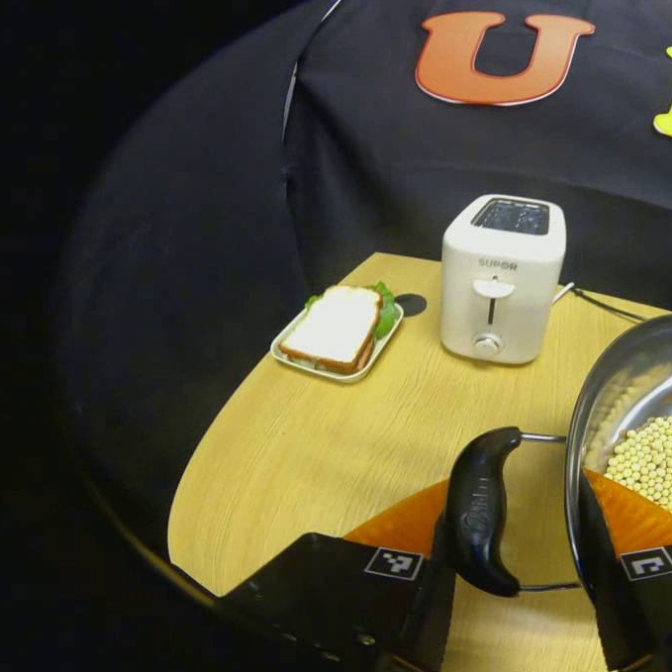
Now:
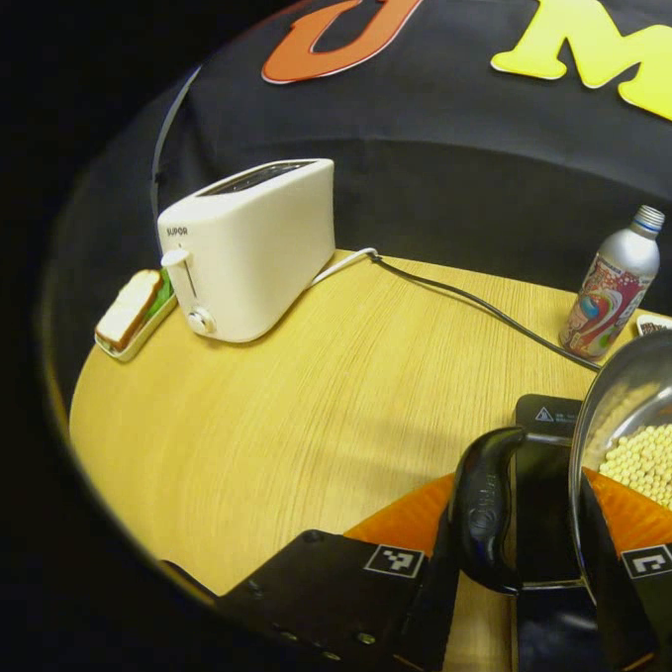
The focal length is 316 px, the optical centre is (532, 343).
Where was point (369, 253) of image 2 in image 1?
[572, 288]
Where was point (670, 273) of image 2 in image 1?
out of view
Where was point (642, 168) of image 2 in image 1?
out of view
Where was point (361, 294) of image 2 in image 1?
[591, 324]
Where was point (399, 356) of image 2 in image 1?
hidden
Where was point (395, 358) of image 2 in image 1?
hidden
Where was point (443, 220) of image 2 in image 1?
[616, 259]
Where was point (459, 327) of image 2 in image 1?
hidden
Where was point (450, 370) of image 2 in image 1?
out of view
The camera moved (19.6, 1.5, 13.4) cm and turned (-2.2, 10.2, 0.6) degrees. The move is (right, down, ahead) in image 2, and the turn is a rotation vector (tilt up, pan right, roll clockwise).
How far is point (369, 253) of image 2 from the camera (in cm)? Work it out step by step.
Match in image 1: (572, 288)
Lens distortion: too large to triangulate
Estimated depth ~ 37.4 cm
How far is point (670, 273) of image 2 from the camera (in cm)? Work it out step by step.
Match in image 1: out of view, so can't triangulate
Estimated depth ~ 54.8 cm
